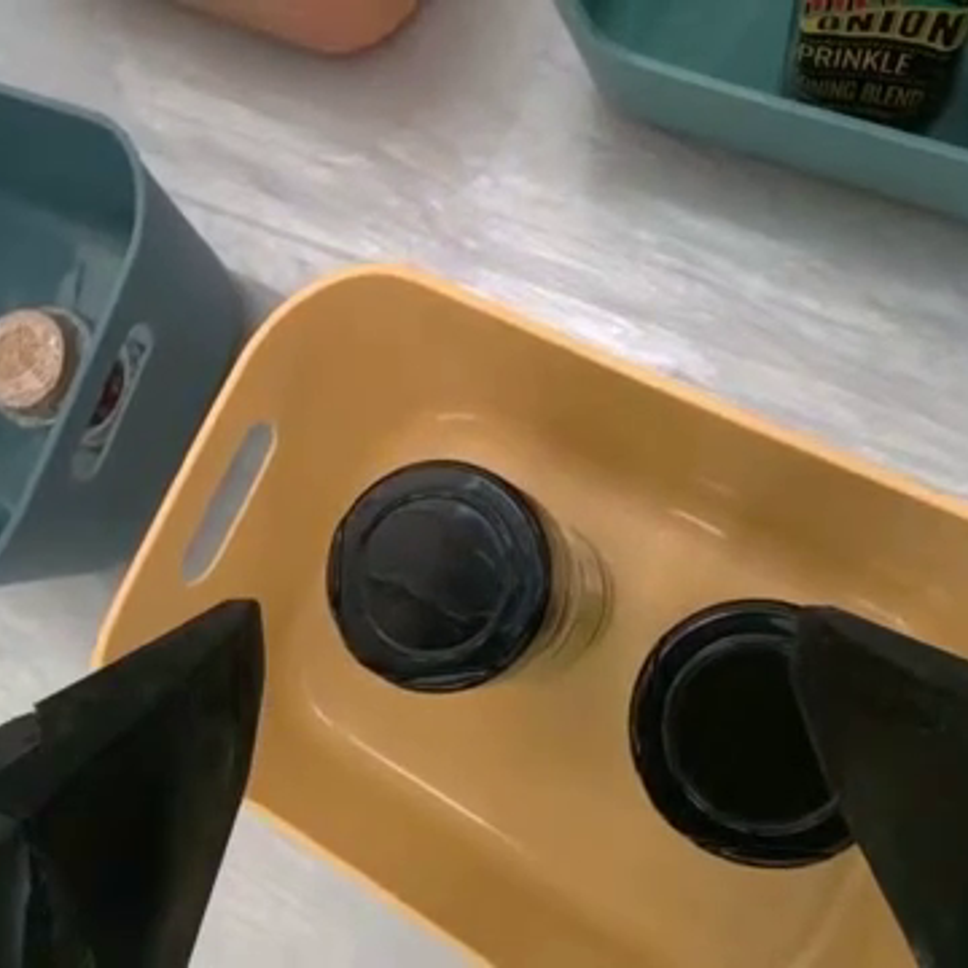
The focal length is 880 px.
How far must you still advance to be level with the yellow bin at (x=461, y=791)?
111 millimeters
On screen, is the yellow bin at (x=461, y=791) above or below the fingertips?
below
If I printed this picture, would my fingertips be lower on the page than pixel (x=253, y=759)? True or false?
false
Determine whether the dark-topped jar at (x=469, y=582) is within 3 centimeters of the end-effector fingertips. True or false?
false
